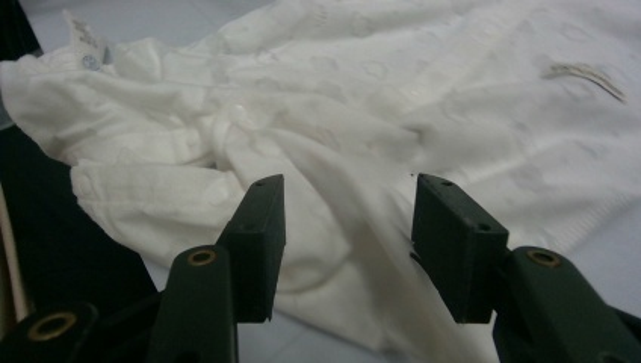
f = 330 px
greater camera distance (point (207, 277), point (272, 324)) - point (272, 324)
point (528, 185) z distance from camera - 15.9 cm
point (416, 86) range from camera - 19.4 cm
